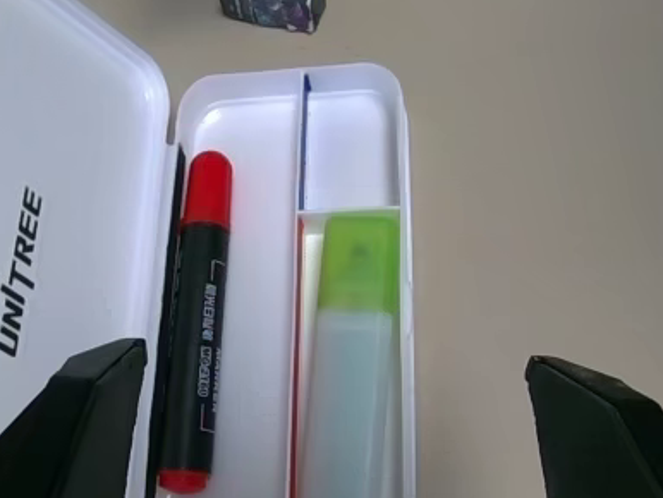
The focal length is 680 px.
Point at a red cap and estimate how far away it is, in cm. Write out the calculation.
Location: (212, 170)
Edge pixels: (188, 189), (230, 191)
Apparent size = sqrt((230 - 188)^2 + (191 - 189)^2) = 42 px
True size: about 1.6 cm
Depth = focal length * true size / apparent size = 680 * 1.6 / 42 = 25.9 cm
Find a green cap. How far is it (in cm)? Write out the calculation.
Location: (361, 258)
Edge pixels: (322, 261), (399, 266)
Apparent size = sqrt((399 - 322)^2 + (266 - 261)^2) = 77 px
True size: about 2.6 cm
Depth = focal length * true size / apparent size = 680 * 2.6 / 77 = 23.0 cm
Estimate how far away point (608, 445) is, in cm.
9.1
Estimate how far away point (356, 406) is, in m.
0.222
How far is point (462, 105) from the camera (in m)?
0.257
